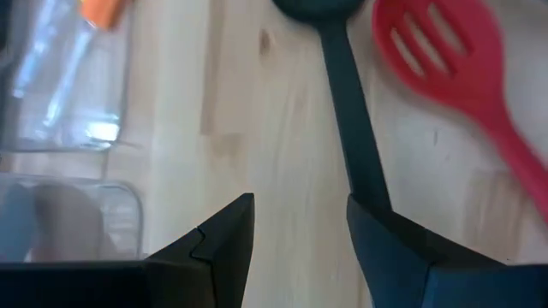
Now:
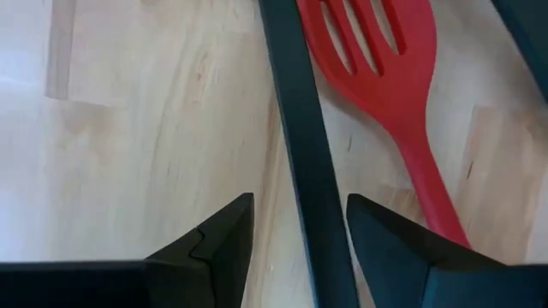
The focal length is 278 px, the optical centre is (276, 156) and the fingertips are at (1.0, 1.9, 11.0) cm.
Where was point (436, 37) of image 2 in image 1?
[500, 37]
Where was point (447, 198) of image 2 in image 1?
[545, 172]
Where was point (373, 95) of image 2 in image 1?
[452, 94]
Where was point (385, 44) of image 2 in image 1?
[453, 51]
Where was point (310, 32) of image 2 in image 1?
[383, 55]
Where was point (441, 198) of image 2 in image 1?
[539, 172]
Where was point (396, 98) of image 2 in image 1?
[474, 93]
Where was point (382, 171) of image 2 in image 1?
[474, 158]
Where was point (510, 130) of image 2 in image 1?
out of view
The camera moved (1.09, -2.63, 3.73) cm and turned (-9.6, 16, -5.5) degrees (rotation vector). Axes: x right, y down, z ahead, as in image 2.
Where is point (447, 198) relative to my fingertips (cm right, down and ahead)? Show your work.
Match in image 1: (545, 172)
Lens distortion: small
Corrected for the turn = (545, 172) rotated by (9.6, -16, 5.5) degrees = (424, 144)
Parallax in y = 144 - 198 = -54 px
Pixels from centre = 144 - 156 = -12 px
Depth = (focal length · move down - pixels from centre · move ahead) / parallax = (278 · (-2.63) - (-12) · 3.73) / (-54) = (-731.14 - (-44.76)) / (-54) = -686.38 / (-54) = 12.7 cm
Right of the camera = (x - centre x) · depth / focal length = (447 - 276) · 12.7 / 278 = 7.8 cm
Down from the camera = (y - centre y) · depth / focal length = (198 - 156) · 12.7 / 278 = 1.9 cm
Offset = (right, down, depth) - fingertips = (7.8, 1.9, 12.7) - (1.0, 1.9, 11.0) = (6.8, 0.0, 1.7) cm
Is that point where the fingertips would close? no
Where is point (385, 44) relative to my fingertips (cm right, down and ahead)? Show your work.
Match in image 1: (453, 51)
Lens distortion: small
Corrected for the turn = (453, 51) rotated by (9.6, -16, 5.5) degrees = (377, 25)
Parallax in y = 25 - 44 = -19 px
Pixels from centre = 25 - 156 = -131 px
Depth = (focal length · move down - pixels from centre · move ahead) / parallax = (278 · (-2.63) - (-131) · 3.73) / (-19) = (-731.14 - (-488.63)) / (-19) = -242.51 / (-19) = 12.8 cm
Right of the camera = (x - centre x) · depth / focal length = (385 - 276) · 12.8 / 278 = 5.0 cm
Down from the camera = (y - centre y) · depth / focal length = (44 - 156) · 12.8 / 278 = -5.2 cm
Offset = (right, down, depth) - fingertips = (5.0, -5.2, 12.8) - (1.0, 1.9, 11.0) = (4.0, -7.1, 1.8) cm
Is that point where the fingertips would close? no
